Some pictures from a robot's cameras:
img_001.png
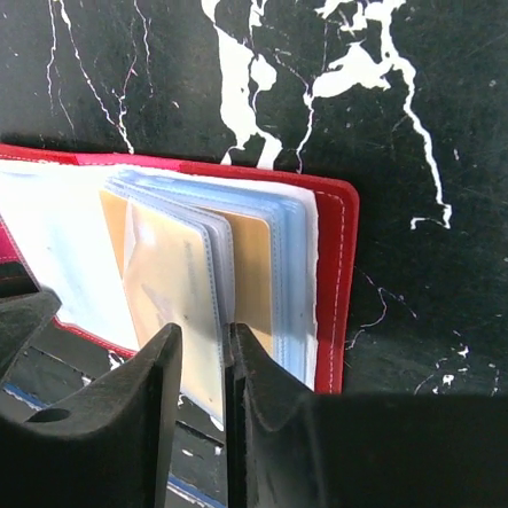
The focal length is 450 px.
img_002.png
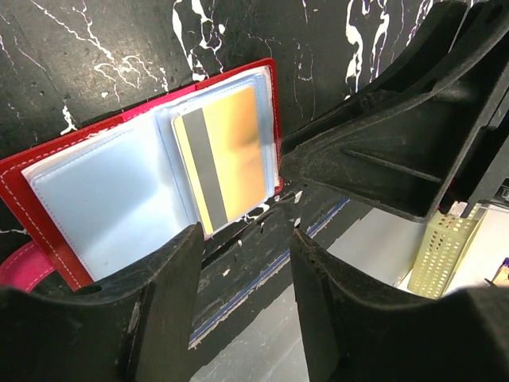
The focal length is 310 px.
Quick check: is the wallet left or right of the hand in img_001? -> Left
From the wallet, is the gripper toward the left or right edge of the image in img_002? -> Right
